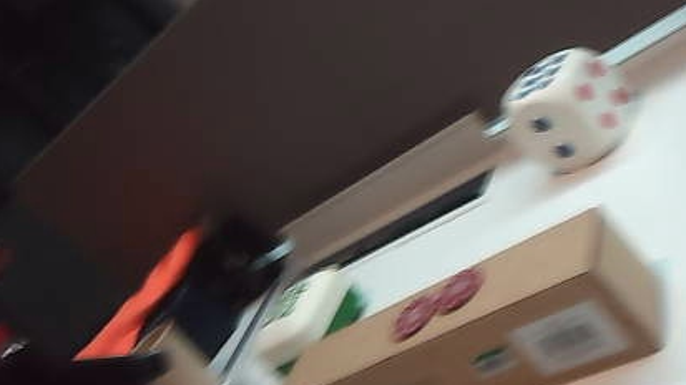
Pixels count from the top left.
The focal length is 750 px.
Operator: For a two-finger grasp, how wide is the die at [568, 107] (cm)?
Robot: Just about 10.8cm.
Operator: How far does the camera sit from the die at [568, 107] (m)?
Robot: The camera is 0.634m from the die at [568, 107].
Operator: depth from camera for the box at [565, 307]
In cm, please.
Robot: Its depth is about 43.1cm.
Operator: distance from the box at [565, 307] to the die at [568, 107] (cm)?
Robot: approx 24.7cm
